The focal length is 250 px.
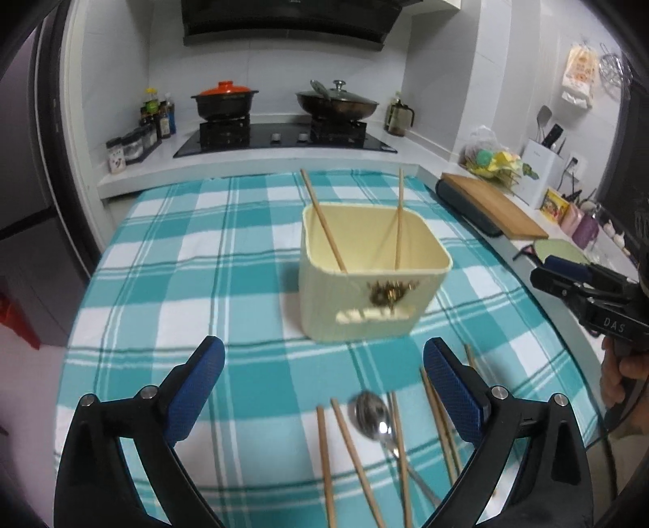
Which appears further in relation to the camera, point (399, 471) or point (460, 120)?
point (460, 120)

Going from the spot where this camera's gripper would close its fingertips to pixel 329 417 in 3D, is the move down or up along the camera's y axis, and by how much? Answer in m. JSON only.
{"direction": "down", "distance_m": 0.122}

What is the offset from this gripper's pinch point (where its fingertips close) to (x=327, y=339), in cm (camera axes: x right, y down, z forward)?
(0.6, 5.1, 16.4)

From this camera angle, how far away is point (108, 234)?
56.0cm

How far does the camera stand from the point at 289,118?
1014 millimetres

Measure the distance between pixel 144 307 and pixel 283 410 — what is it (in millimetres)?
247

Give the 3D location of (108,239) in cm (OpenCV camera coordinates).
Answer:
(-66.2, -9.1, 56.1)

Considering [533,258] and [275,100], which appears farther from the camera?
[275,100]

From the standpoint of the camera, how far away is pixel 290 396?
0.245 meters

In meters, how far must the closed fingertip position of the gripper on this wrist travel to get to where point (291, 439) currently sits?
0.161

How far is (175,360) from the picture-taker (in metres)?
0.253

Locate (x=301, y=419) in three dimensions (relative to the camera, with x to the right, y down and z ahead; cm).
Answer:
(-2.2, 15.7, 22.7)

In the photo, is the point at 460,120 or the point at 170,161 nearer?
the point at 170,161

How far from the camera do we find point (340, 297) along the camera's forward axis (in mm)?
242

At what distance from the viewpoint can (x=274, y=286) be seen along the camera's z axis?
14.17 inches

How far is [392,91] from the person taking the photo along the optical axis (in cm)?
101.6

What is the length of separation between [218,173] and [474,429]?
701mm

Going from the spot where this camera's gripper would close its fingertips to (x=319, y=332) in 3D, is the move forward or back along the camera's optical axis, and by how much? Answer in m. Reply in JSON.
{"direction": "forward", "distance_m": 0.155}

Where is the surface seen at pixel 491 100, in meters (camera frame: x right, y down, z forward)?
(0.678, -0.671, 0.657)

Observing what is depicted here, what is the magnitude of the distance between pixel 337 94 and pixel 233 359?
0.863 m

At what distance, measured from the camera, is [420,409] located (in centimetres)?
24.2

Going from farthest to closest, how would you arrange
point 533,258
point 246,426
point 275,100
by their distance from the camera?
1. point 275,100
2. point 533,258
3. point 246,426

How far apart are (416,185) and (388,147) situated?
20.7 cm

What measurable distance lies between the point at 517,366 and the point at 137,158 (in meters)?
1.070

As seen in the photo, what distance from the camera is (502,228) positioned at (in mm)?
453

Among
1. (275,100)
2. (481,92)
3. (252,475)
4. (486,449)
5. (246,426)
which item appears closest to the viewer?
(486,449)

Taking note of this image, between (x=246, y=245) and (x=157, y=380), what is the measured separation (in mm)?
265
